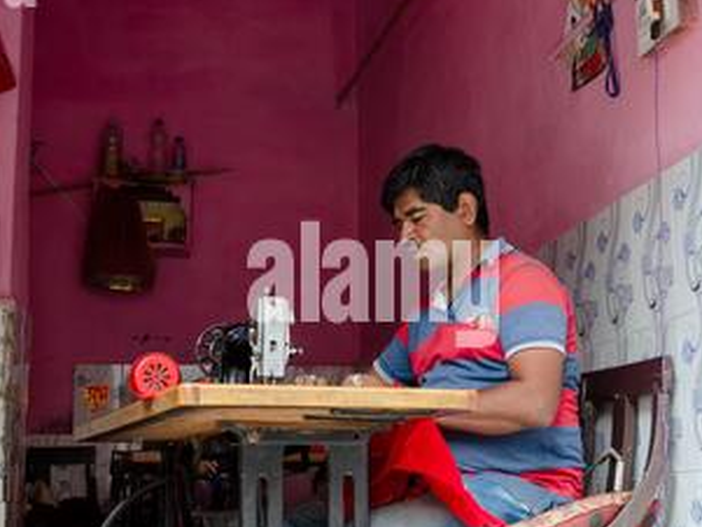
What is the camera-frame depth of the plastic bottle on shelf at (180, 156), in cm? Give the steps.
Opposite edges: (179, 135), (179, 176)
True size parallel to the image plane ~ 22.0 cm
Size in pixels = 176 - 135 = 41 px
Focal length ~ 1250 px
Distance from the camera = focal length * true size / size in pixels = 1250 * 22.0 / 41 = 670.7 cm
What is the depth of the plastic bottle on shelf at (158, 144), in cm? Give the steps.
Opposite edges: (158, 116), (157, 173)
True size parallel to the image plane ~ 30.3 cm
Size in pixels = sqrt((158 - 157)**2 + (173 - 116)**2) = 57 px
Distance from the camera = focal length * true size / size in pixels = 1250 * 30.3 / 57 = 664.5 cm
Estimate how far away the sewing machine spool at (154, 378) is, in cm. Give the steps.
Opposite edges: (128, 377), (181, 377)
True size parallel to the image plane ~ 9.9 cm
Size in pixels = 181 - 128 = 53 px
Distance from the camera = focal length * true size / size in pixels = 1250 * 9.9 / 53 = 233.5 cm
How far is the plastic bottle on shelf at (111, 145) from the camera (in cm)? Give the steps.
Opposite edges: (114, 120), (111, 178)
True size parallel to the image plane ~ 30.8 cm
Size in pixels = sqrt((114 - 111)**2 + (178 - 120)**2) = 58 px
Distance from the camera = focal length * true size / size in pixels = 1250 * 30.8 / 58 = 663.8 cm
